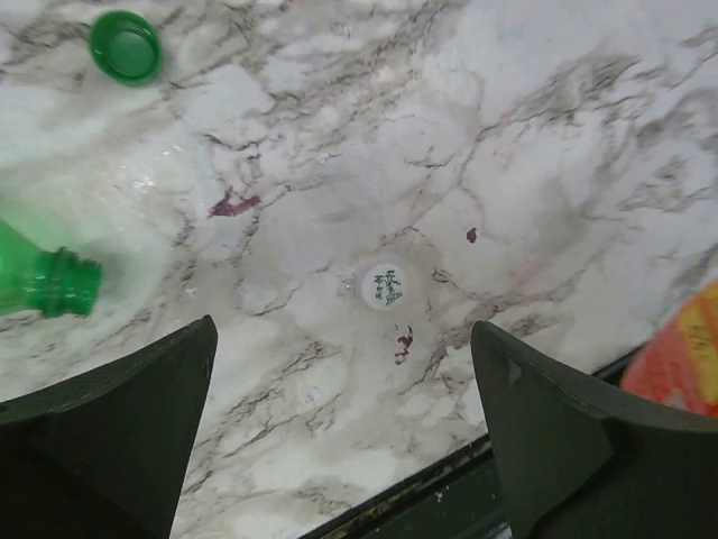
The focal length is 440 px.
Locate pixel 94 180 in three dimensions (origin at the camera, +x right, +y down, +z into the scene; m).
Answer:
(-0.131, -0.046, 0.213)

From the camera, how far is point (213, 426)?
0.825ft

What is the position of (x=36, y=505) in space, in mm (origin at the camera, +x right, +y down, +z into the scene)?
(-52, 36, 69)

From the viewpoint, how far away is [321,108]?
0.240 meters

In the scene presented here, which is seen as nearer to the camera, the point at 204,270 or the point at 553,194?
the point at 204,270

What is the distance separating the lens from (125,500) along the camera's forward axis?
93mm

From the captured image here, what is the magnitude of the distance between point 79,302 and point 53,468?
14.0cm

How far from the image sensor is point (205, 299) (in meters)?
0.238

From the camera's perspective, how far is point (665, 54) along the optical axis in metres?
0.305

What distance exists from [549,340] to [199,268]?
0.242 metres

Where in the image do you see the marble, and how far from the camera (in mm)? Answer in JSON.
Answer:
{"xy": [539, 135], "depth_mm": 285}

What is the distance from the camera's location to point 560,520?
0.085m

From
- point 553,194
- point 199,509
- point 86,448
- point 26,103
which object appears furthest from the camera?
point 553,194

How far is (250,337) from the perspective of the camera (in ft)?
0.819

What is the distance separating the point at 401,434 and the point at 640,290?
215mm

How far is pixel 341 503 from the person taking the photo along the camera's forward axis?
287 millimetres

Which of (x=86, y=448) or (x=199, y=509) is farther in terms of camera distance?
(x=199, y=509)

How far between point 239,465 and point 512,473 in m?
0.196
